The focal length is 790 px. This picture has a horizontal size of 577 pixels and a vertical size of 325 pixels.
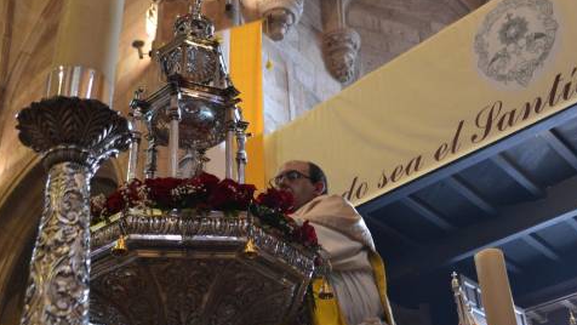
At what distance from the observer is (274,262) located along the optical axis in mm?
2291

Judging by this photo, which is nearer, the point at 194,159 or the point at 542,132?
the point at 194,159

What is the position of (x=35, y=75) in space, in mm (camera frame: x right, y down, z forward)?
(-2862, -981, 8934)

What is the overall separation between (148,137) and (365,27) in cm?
577

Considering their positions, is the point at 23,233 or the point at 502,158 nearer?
the point at 502,158

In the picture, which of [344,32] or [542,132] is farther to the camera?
[344,32]

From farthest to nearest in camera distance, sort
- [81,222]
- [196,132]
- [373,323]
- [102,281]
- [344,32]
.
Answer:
[344,32], [196,132], [373,323], [102,281], [81,222]

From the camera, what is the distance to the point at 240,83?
5960mm

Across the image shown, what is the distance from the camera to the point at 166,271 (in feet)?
7.37

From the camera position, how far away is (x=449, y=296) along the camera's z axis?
6406 millimetres

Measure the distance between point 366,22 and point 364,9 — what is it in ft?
0.57

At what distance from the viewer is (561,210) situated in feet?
17.4

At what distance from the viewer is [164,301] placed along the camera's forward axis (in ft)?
7.54

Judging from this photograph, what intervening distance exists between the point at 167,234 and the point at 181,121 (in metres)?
1.19

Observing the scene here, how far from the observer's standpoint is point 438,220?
5671 mm

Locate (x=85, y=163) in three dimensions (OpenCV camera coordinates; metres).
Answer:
(-0.42, 0.00, 1.63)

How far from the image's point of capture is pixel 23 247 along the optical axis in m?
8.48

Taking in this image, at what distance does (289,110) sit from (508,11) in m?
2.40

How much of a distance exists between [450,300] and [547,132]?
2.11 metres

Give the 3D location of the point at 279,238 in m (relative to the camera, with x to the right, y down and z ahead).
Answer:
(-0.03, 0.23, 2.34)

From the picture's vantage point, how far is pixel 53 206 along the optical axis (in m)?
1.56

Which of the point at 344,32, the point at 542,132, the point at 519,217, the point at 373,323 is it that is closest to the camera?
the point at 373,323

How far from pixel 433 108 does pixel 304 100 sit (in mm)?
2292
